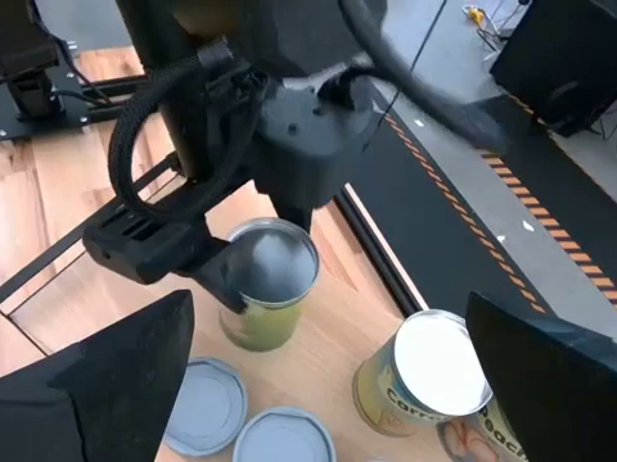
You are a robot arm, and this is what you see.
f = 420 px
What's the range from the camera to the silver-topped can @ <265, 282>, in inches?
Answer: 10.5 in
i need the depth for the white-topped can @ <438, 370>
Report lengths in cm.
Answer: 26.5 cm
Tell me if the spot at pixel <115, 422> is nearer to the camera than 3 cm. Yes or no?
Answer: no
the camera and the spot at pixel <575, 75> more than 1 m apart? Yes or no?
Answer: yes
